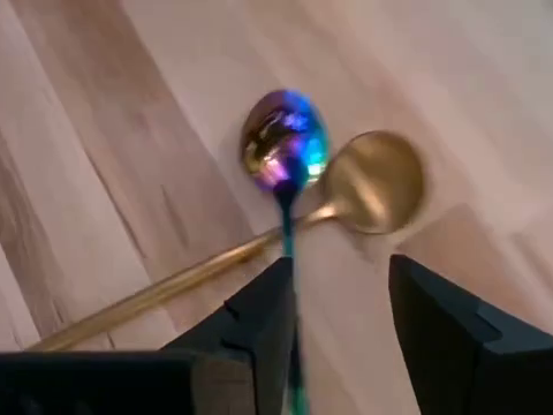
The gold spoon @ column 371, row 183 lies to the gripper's right.
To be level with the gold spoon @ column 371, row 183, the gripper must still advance 0.048 metres.
